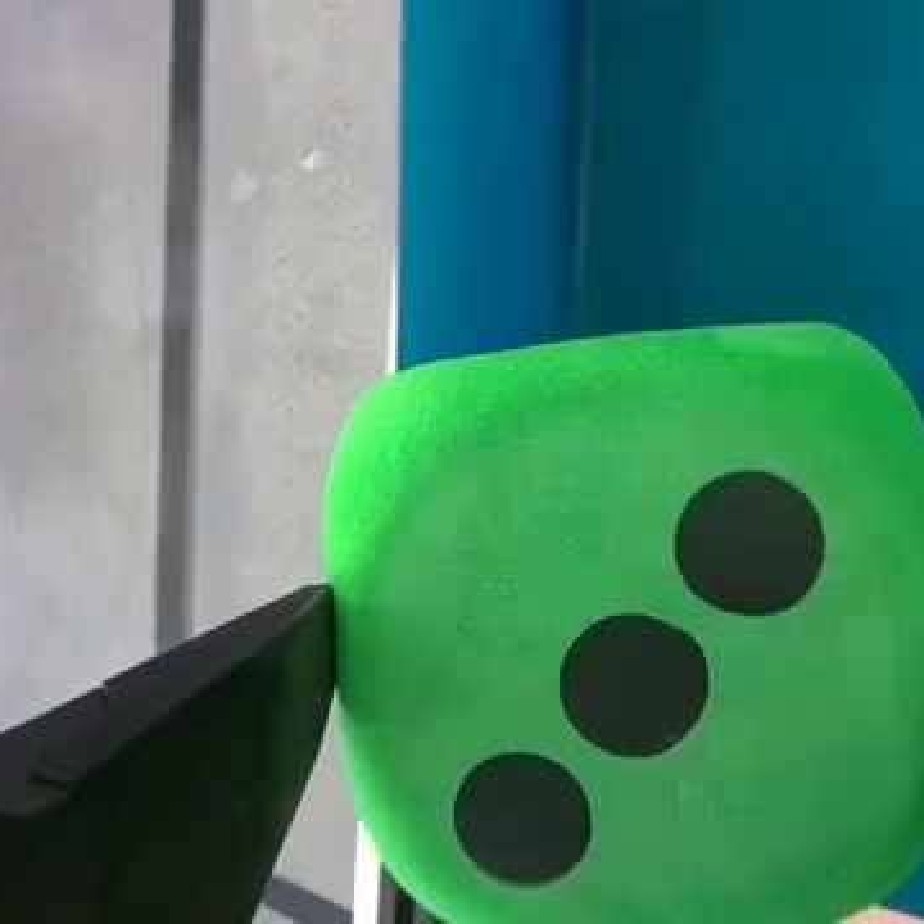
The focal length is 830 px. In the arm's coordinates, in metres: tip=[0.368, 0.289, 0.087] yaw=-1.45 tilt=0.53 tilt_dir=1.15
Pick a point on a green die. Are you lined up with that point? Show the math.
Green die: pixel (642, 537)
Going straight down, the gripper lands at: (643, 614)
Offset right in the picture ≈ 0.005 m
Offset up in the picture ≈ 0.013 m
Picture right, in the arm's axes = (cos(yaw), sin(yaw)) = (cos(-1.45), sin(-1.45)) = (0.121, -0.993)
Picture up, in the arm's axes = (-sin(yaw), cos(yaw)) = (0.993, 0.121)
Move = offset right × picture right + offset up × picture up = 0.005 × (0.121, -0.993) + 0.013 × (0.993, 0.121) = (0.014, -0.003) m
New position = tip + move = (0.368, 0.289) + (0.014, -0.003) = (0.382, 0.286) m
Distance to move = √(0.014² + (-0.003)²) = 0.014 m
Lined up (within 0.02 m)? 0.014 < 0.02, so yes
